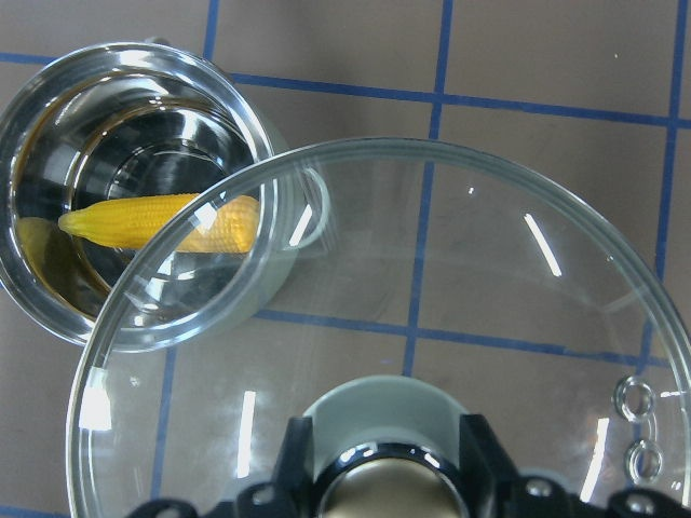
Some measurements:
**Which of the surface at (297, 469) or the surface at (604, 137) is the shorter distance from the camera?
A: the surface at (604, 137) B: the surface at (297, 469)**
B

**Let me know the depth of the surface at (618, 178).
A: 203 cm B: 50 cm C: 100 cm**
B

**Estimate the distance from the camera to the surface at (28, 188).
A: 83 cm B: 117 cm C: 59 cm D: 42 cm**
D

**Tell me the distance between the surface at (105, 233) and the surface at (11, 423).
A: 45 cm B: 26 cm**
B

